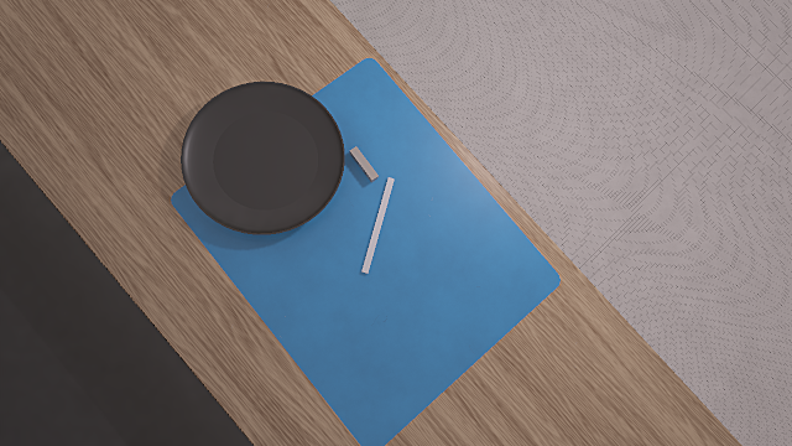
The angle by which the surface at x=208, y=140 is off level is 21 degrees.
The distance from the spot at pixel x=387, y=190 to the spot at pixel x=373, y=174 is 0.035m.
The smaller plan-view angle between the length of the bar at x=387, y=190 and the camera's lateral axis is 75 degrees.
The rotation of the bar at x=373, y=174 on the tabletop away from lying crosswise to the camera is 53 degrees.
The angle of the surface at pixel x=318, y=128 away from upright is 68 degrees.
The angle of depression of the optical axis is 77 degrees.
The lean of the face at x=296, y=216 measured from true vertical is 64 degrees.
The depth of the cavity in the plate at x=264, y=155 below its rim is 0.020m.
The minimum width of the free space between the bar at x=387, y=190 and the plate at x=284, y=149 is 0.072m.
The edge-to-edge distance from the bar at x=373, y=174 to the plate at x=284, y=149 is 0.012m.
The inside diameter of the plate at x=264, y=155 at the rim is 0.243m.
